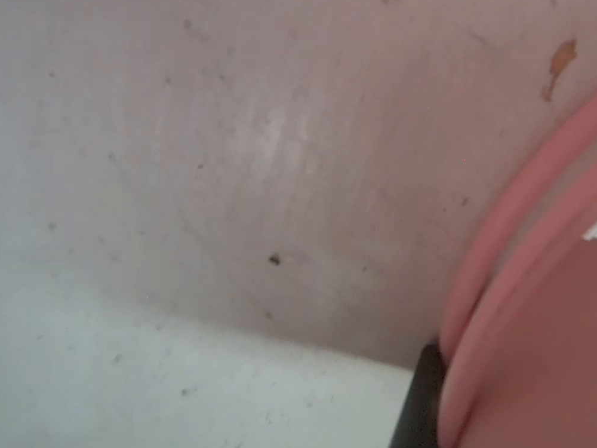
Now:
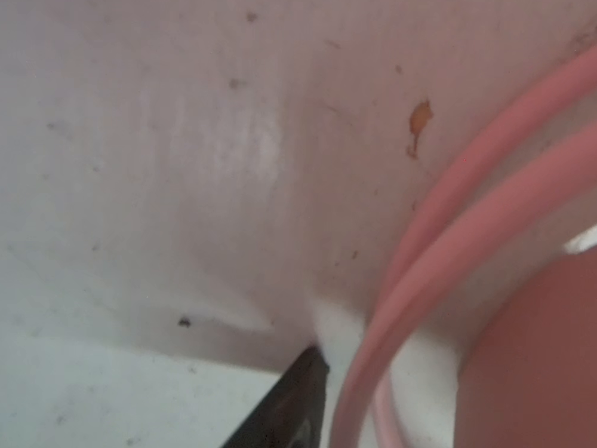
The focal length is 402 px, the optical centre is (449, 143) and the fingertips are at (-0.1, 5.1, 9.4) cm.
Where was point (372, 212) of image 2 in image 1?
[493, 156]
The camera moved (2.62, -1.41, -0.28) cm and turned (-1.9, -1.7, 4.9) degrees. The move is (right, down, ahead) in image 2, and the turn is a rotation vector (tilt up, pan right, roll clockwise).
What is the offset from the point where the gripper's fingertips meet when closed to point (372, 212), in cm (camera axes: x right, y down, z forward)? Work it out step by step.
Match in image 1: (493, 156)
Lens distortion: small
Corrected for the turn = (493, 156) rotated by (1.9, 1.7, -4.9) degrees = (505, 138)
Disparity in x = 505 - 372 = 133 px
Pixels from centre = 505 - 449 = 56 px
Depth = (focal length * move right - pixels from centre * move ahead) / disparity = (402 * 2.62 - 56 * (-0.28)) / 133 = (1053.24 - (-15.68)) / 133 = 1068.92 / 133 = 8.0 cm
Right of the camera = (x - centre x) * depth / focal length = (372 - 449) * 8.0 / 402 = -1.5 cm
Down from the camera = (y - centre y) * depth / focal length = (212 - 143) * 8.0 / 402 = 1.4 cm
Offset = (right, down, depth) - fingertips = (-1.5, 1.4, 8.0) - (-0.1, 5.1, 9.4) = (-1.4, -3.7, -1.4) cm
Would closing now pinch that exact spot? no
